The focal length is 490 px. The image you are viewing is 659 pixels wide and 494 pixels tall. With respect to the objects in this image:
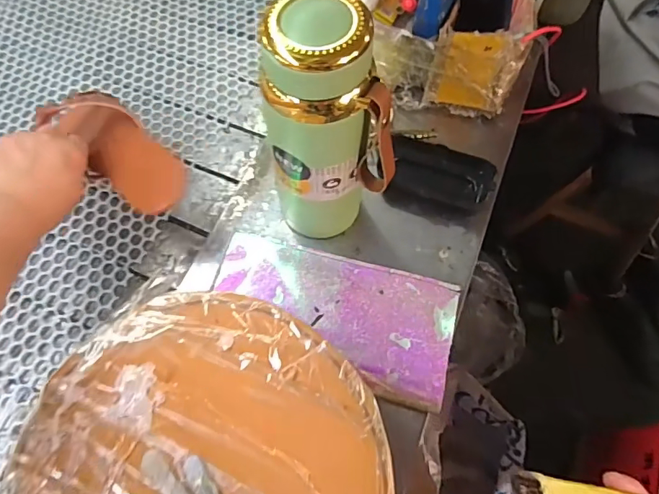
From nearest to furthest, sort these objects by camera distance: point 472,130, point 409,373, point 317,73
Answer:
1. point 317,73
2. point 409,373
3. point 472,130

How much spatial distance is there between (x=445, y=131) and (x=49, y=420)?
443 millimetres

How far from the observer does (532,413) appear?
1180mm

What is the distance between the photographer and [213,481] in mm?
325

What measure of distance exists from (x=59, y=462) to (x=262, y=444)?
0.133m

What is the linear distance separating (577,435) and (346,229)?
37.13 inches

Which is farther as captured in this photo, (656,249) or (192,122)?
(656,249)

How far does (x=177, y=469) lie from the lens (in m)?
0.327

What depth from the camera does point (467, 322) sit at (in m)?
1.096

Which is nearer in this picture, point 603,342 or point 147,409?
point 147,409

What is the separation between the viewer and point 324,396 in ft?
1.123

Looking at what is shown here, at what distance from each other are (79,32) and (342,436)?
2.015ft

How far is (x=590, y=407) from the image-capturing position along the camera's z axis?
45.55 inches

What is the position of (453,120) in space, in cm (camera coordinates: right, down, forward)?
(13.5, -14.0, 53.3)

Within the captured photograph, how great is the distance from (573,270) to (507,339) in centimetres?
27.6

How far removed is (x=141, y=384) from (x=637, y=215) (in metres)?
1.064

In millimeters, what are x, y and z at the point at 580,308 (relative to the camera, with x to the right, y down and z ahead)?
(576, 135, 1196)

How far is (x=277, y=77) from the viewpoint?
28.5cm

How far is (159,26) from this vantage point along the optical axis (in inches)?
24.48

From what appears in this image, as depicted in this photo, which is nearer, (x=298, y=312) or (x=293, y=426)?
(x=293, y=426)

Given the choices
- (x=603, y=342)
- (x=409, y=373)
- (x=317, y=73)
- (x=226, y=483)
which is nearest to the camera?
(x=317, y=73)

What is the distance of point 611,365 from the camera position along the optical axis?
116.6 centimetres

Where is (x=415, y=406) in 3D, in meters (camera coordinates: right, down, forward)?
(0.067, 0.124, 0.408)
